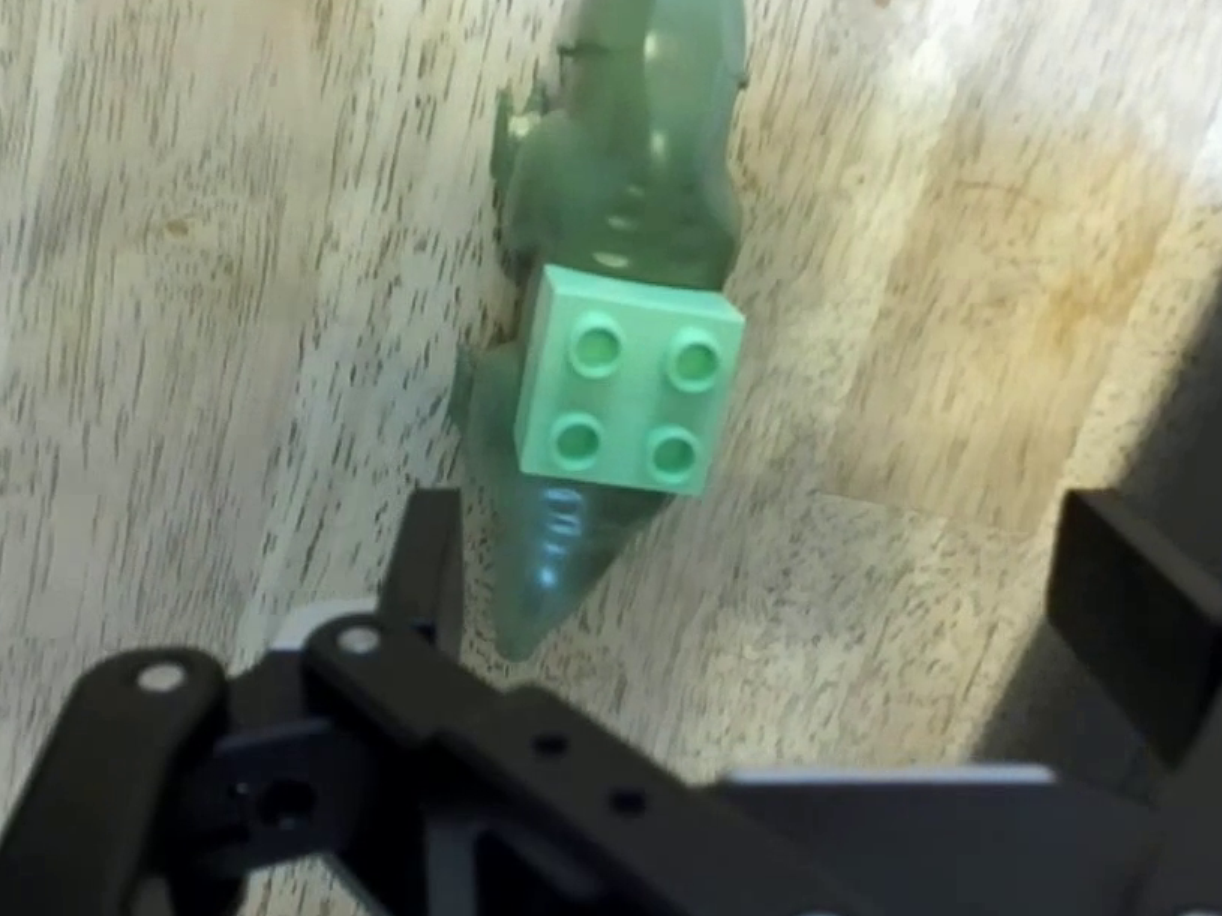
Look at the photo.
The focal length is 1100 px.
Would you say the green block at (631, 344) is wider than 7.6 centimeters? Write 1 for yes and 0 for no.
0

